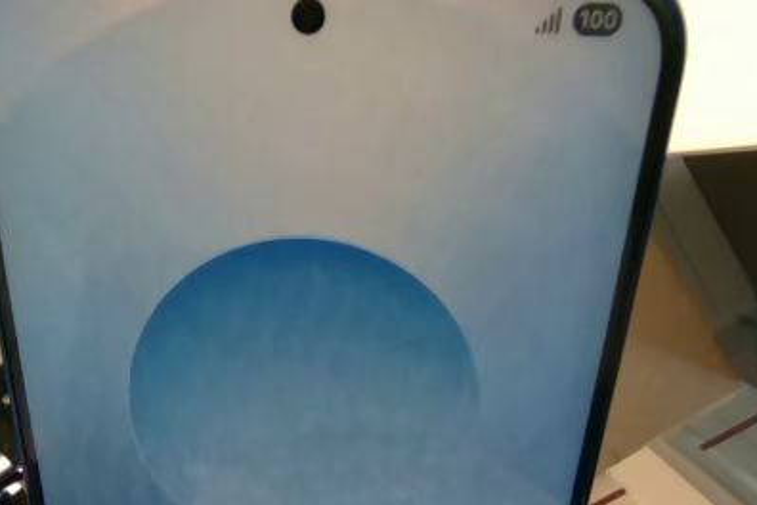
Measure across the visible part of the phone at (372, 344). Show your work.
Actual size ~ 7.7 cm
Opposite edges: (4, 344), (620, 344)
Size in pixels = 620 - 4 = 616 px
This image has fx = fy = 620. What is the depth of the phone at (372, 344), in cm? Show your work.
Depth = focal length * actual size / size in pixels = 620 * 7.7 / 616 = 7.8 cm
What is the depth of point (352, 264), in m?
0.07
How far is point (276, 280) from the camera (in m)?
0.07
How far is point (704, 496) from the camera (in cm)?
262.4
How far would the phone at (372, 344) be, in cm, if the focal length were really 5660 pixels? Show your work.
Depth = focal length * actual size / size in pixels = 5660 * 7.7 / 616 = 70.8 cm
